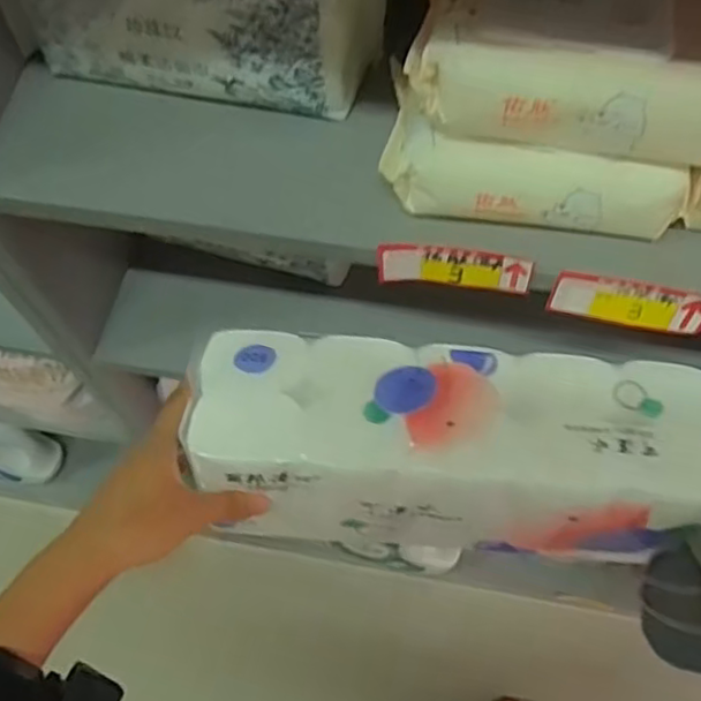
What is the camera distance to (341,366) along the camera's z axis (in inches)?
18.13

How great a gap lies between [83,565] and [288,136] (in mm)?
386

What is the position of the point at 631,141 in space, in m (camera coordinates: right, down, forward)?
(0.139, -0.104, 0.372)

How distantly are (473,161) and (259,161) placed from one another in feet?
0.882

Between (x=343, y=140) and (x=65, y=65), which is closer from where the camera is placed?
(x=65, y=65)

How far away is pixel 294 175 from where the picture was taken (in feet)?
2.116

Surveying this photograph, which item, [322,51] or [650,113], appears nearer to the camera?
[650,113]

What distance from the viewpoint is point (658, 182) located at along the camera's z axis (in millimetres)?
398

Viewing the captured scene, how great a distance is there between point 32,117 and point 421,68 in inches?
11.41

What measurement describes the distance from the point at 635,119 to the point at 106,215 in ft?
1.254

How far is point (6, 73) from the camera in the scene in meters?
0.499

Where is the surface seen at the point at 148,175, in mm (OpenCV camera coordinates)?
(-156, -135, 579)

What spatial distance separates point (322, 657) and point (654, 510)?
113.8 cm

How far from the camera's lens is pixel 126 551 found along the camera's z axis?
0.409 m

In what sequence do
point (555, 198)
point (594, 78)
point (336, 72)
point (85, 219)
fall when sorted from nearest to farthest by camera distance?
point (594, 78) < point (555, 198) < point (336, 72) < point (85, 219)

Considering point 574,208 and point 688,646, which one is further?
point 688,646

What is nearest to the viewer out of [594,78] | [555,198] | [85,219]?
[594,78]

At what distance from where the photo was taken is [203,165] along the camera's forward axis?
60.4cm

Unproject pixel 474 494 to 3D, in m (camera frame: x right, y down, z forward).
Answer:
(0.073, 0.084, 0.438)

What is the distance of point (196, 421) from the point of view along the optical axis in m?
0.438

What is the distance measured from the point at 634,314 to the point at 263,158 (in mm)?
335

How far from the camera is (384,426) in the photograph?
0.439 m

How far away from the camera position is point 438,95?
0.376m
